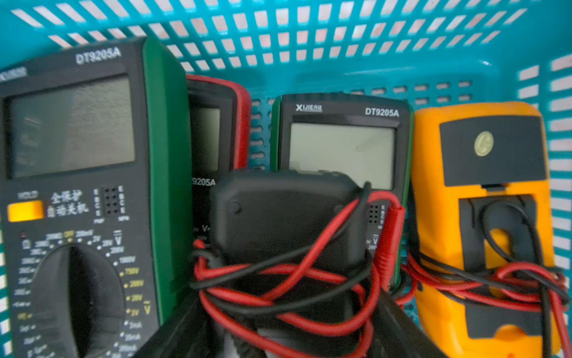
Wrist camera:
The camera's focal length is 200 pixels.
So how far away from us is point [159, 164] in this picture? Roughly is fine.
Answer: 0.08 meters or so.
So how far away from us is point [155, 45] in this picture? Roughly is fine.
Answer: 0.09 meters or so.
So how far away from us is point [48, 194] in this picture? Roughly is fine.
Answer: 0.09 meters or so.
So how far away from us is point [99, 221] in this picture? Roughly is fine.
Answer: 0.08 meters or so.
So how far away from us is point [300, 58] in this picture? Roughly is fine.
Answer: 0.14 meters or so.
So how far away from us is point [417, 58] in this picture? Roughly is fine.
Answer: 0.14 meters or so.
